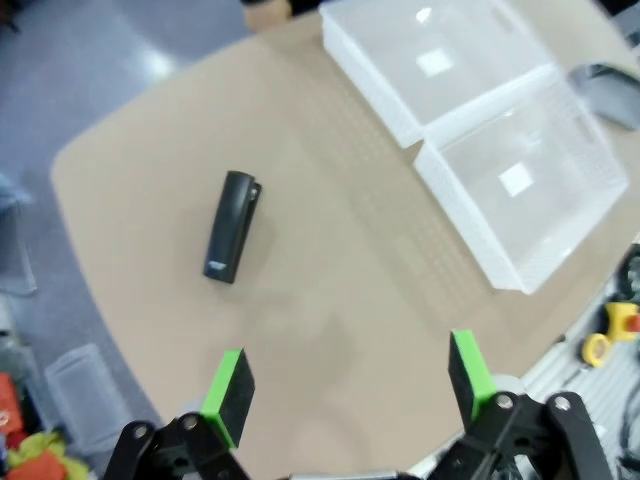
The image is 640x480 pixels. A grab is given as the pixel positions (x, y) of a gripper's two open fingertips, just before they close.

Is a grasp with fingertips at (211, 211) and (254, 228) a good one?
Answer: Yes

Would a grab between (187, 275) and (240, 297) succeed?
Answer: No

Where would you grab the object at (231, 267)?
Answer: [[208, 224], [253, 236]]

